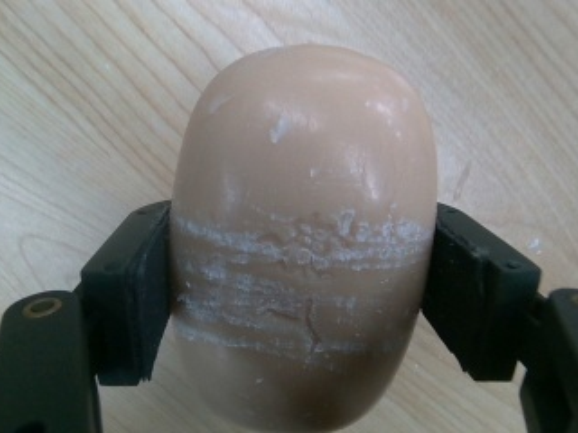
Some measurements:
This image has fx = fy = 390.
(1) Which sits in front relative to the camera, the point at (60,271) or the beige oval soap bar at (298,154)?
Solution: beige oval soap bar at (298,154)
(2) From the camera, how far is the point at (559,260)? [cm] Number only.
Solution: 15.0
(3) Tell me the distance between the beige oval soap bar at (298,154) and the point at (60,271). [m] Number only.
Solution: 0.112
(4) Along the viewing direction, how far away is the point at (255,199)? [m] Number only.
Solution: 0.074
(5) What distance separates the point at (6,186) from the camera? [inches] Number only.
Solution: 5.1
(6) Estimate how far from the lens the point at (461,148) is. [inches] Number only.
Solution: 5.5
